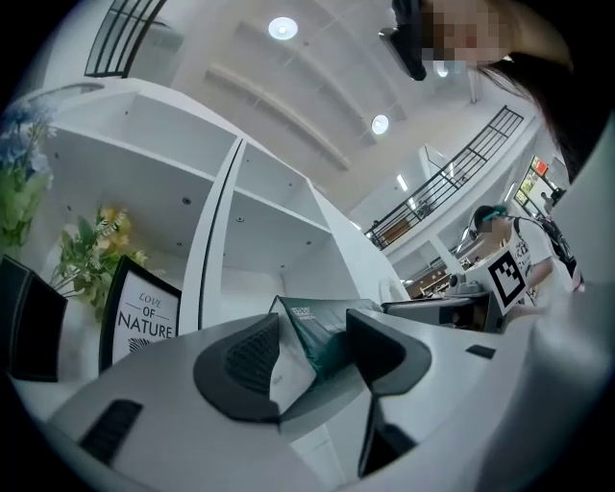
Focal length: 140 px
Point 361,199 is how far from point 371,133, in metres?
2.27 m
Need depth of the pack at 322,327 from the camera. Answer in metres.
0.09 m
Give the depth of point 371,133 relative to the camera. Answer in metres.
3.72 m
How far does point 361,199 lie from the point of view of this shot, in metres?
5.00 m
